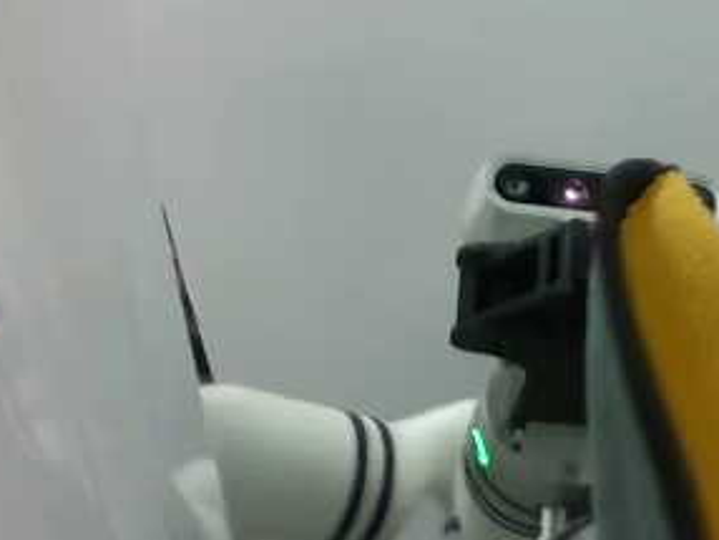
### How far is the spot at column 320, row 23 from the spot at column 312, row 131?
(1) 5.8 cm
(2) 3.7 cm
(1)

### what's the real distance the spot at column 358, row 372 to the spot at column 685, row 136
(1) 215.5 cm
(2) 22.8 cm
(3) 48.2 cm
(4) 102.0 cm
(2)

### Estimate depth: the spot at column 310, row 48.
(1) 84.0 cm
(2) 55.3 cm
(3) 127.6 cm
(1)

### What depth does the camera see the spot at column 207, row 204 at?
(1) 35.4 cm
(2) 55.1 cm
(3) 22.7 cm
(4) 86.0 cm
(4)

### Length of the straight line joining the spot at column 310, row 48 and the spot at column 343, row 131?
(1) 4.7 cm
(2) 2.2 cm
(1)

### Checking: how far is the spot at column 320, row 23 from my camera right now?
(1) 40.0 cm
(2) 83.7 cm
(2)

